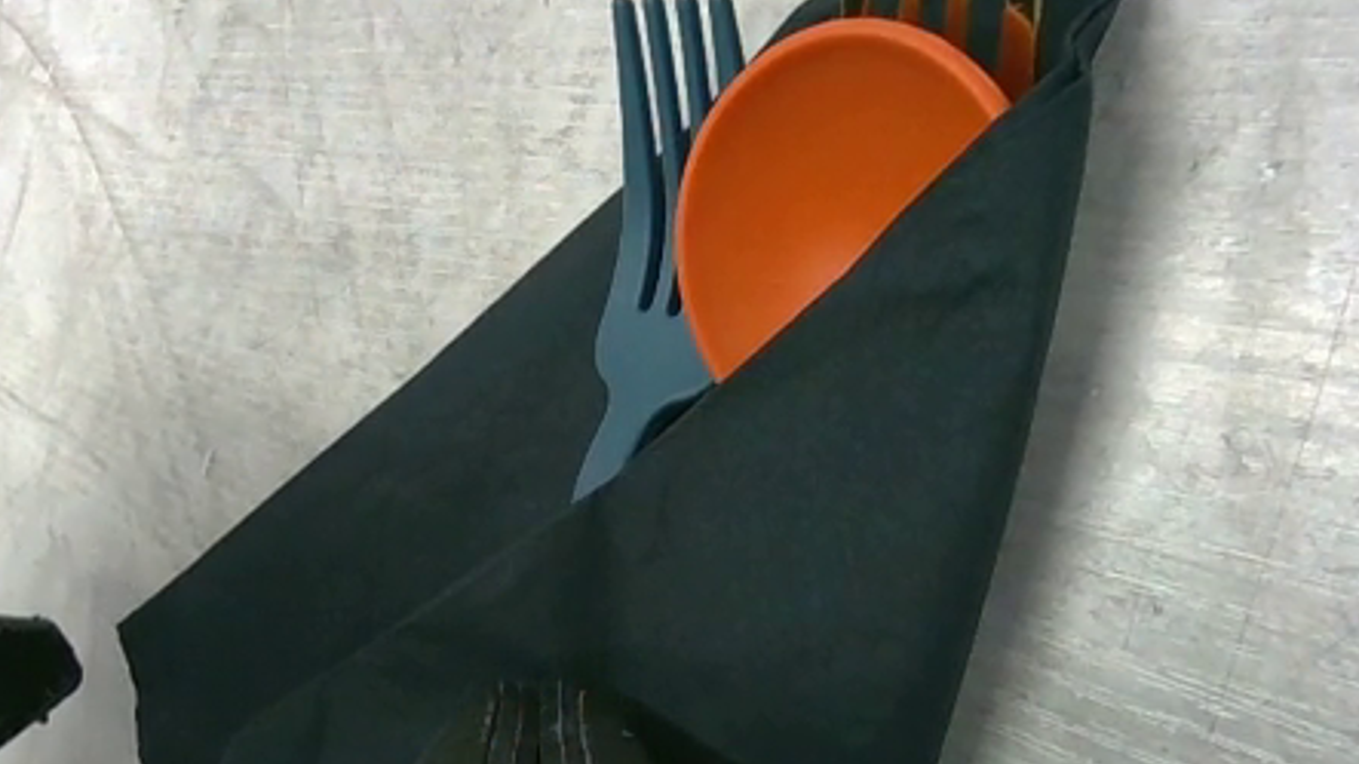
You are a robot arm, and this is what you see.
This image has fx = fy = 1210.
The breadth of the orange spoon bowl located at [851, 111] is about 2 centimeters.
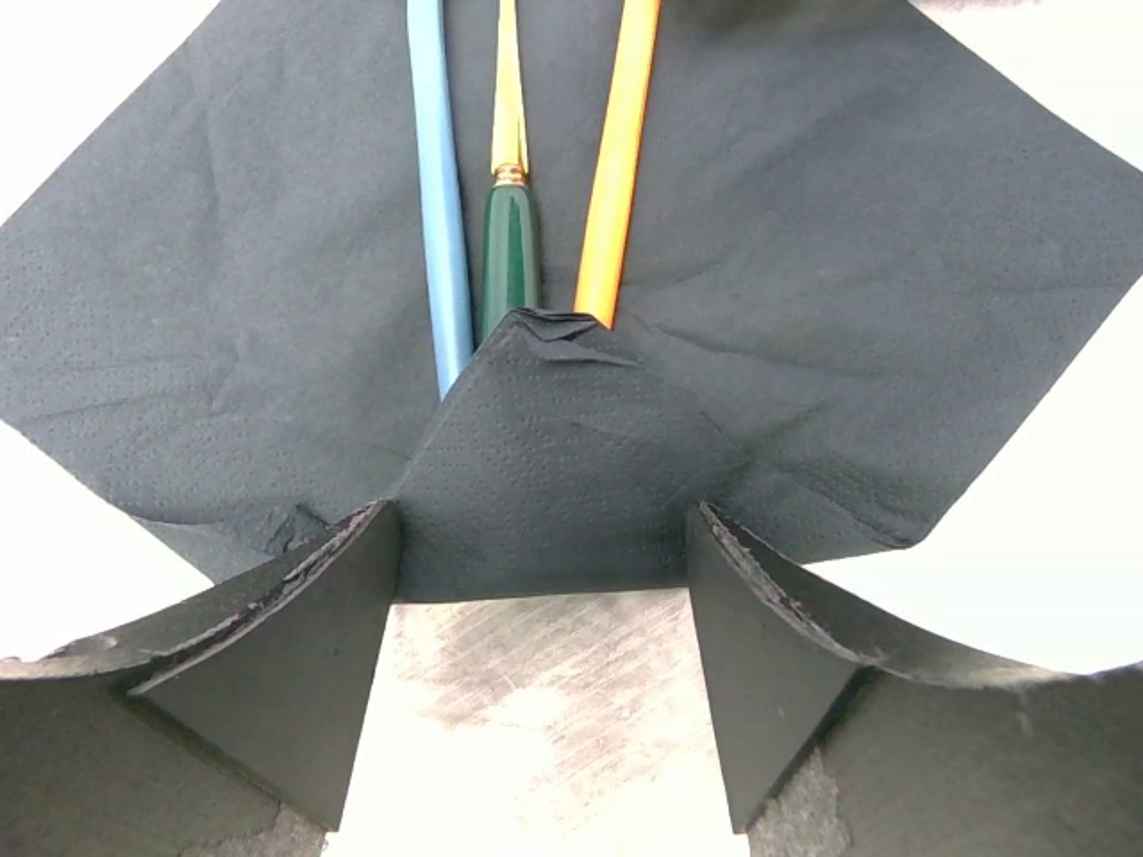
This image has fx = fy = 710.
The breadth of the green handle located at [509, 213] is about 1 centimeter.
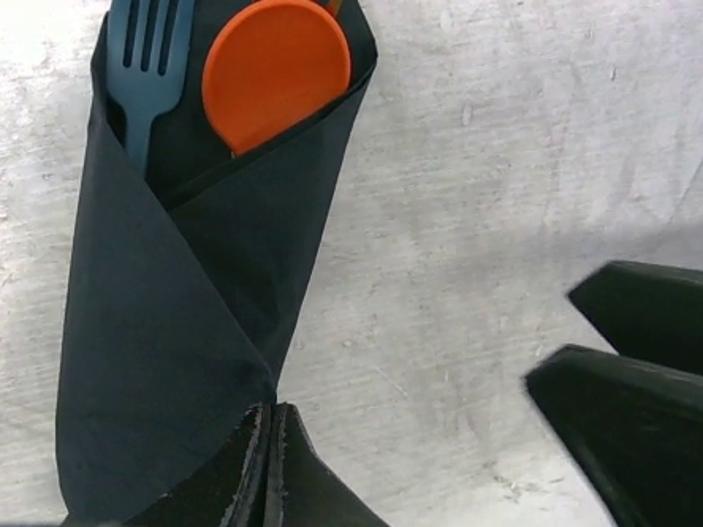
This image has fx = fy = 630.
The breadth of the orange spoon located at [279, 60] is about 4 centimeters.
